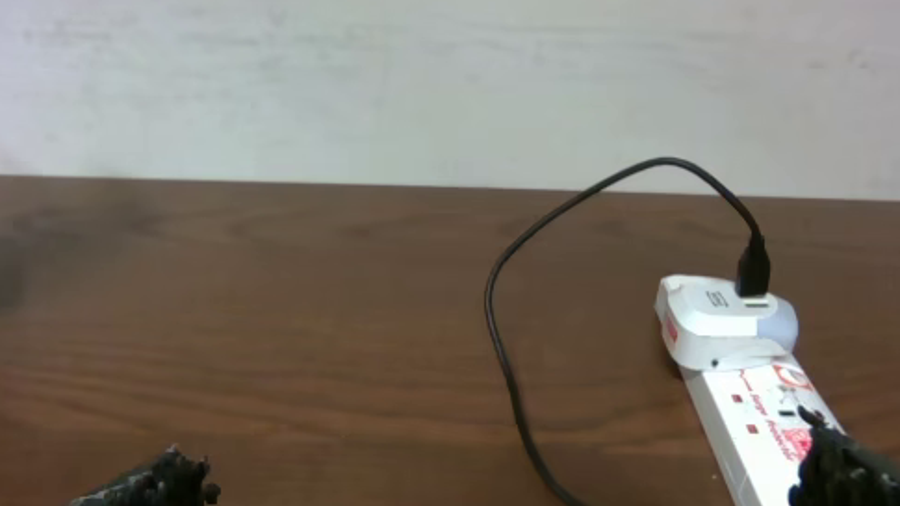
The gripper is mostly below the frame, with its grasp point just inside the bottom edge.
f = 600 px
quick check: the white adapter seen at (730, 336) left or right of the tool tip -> Right
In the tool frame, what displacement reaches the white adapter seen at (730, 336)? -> Right 13.4 cm / down 9.3 cm / forward 21.6 cm
